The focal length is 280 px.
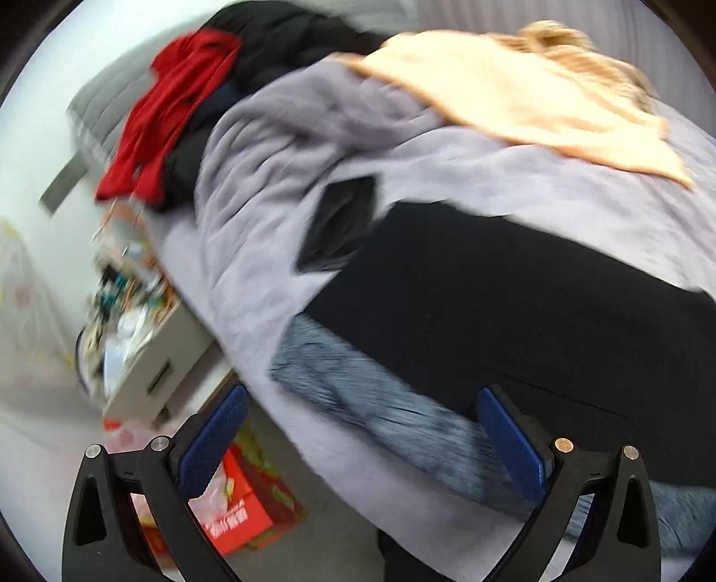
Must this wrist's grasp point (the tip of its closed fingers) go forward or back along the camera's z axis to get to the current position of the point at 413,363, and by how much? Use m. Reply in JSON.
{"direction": "forward", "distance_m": 0.021}

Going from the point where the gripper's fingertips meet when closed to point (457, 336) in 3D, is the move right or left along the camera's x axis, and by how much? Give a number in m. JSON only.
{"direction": "right", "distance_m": 0.057}

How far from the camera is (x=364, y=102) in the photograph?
0.310m

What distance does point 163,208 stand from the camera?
1.447 ft

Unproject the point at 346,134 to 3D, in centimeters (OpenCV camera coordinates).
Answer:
(-1.9, -23.0, 32.1)

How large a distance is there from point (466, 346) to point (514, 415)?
7.3 centimetres

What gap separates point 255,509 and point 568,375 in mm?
629

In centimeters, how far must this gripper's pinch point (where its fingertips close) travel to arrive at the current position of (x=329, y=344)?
4.7

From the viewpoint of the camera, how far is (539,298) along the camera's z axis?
148 mm

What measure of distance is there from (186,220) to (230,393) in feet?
1.509

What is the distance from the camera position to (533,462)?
56mm

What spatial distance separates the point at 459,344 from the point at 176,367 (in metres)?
0.648

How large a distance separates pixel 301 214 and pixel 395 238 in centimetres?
14.5

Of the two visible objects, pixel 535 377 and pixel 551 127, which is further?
pixel 551 127

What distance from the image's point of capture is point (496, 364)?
13.8cm

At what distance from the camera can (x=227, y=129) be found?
27.2 centimetres

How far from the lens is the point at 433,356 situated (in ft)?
0.495

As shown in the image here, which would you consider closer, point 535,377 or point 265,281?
point 535,377

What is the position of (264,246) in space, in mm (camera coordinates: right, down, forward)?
(-96, -59, 262)

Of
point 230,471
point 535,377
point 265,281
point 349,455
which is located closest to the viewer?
point 535,377

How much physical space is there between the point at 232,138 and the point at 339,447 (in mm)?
354

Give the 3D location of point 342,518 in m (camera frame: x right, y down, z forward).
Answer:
(-0.049, 0.575, 0.582)

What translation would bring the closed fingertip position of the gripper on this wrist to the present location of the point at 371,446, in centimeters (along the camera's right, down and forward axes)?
(0.7, 5.1, 2.1)

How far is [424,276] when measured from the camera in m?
0.178

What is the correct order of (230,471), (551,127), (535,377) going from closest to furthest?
(535,377)
(551,127)
(230,471)

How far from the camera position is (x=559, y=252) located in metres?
0.158

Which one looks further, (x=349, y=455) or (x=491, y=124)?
(x=491, y=124)
